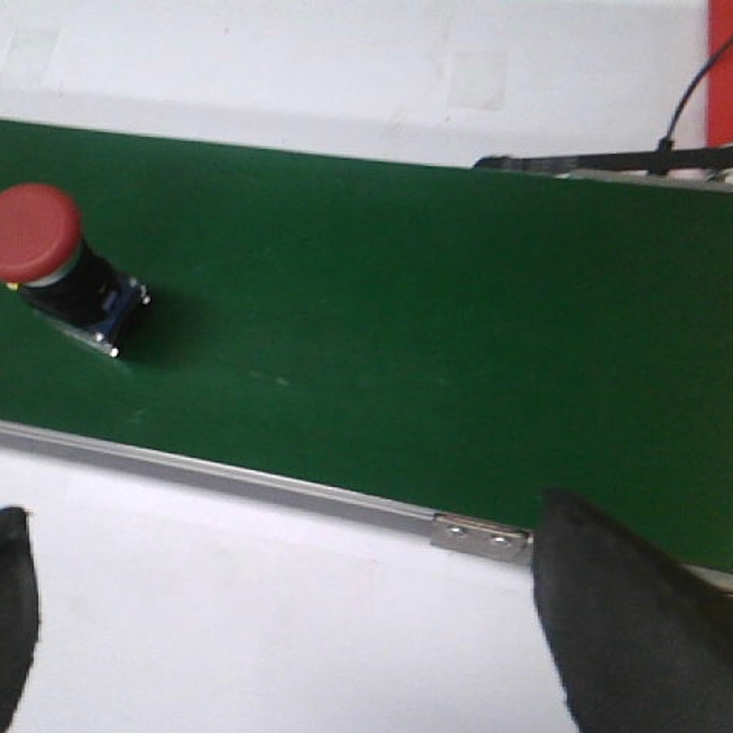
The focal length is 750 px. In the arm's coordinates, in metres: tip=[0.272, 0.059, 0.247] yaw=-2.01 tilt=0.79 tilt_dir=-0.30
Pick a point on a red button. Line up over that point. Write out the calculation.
Red button: pixel (26, 234)
Going straight down, the gripper lands at: (376, 643)
Error right in the image ≈ -0.095 m
Error up in the image ≈ 0.115 m
Image right, in the arm's axes = (cos(yaw), sin(yaw)) = (cos(-2.01), sin(-2.01)) = (-0.425, -0.905)
Image up, in the arm's axes = (-sin(yaw), cos(yaw)) = (0.905, -0.425)
Move = error right × image right + error up × image up = -0.095 × (-0.425, -0.905) + 0.115 × (0.905, -0.425) = (0.144, 0.037) m
New position = tip + move = (0.272, 0.059) + (0.144, 0.037) = (0.416, 0.096) m
Distance to move = √(0.144² + 0.037²) = 0.149 m
Lined up to begin with (within 0.02 m)? 0.149 ≥ 0.02, so no
